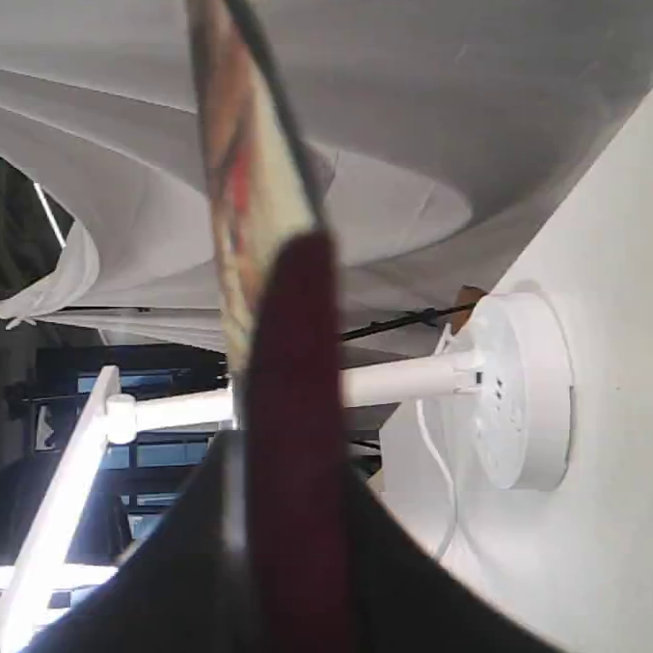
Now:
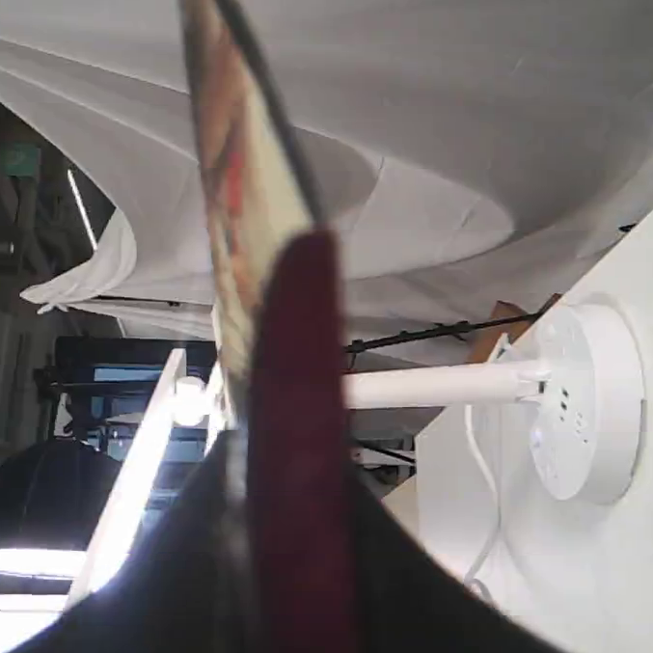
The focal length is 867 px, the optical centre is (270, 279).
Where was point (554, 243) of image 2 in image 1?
[514, 224]
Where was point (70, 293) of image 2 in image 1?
[37, 307]
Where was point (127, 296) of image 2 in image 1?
[96, 305]
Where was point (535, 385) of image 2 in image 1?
[473, 376]
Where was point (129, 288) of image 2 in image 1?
[95, 298]
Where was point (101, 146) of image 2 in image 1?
[55, 158]
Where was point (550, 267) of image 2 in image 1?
[510, 250]
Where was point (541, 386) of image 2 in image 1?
[478, 377]
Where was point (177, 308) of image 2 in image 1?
[149, 313]
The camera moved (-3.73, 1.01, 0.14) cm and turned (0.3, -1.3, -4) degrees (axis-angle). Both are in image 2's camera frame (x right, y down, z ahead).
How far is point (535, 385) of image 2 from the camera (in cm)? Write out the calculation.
In image 1: (473, 376)
Lens distortion: small
With the camera's turn undone = (473, 376) rotated by (-0.3, 1.3, 4) degrees = (487, 396)
Parallax in x = 487 - 535 = -48 px
Pixels from centre = 487 - 270 = 217 px
Depth = (focal length * move right - pixels from centre * move ahead) / parallax = (867 * (-3.73) - 217 * 0.14) / (-48) = (-3233.91 - 30.38) / (-48) = -3264.29 / (-48) = 68.0 cm
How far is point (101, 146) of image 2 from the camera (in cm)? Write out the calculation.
In image 1: (55, 158)
Lens distortion: small
With the camera's turn undone = (55, 158) rotated by (-0.3, 1.3, 4) degrees = (85, 149)
Parallax in x = 85 - 101 = -16 px
Pixels from centre = 85 - 270 = -185 px
Depth = (focal length * move right - pixels from centre * move ahead) / parallax = (867 * (-3.73) - (-185) * 0.14) / (-16) = (-3233.91 - (-25.9)) / (-16) = -3208.01 / (-16) = 200.5 cm
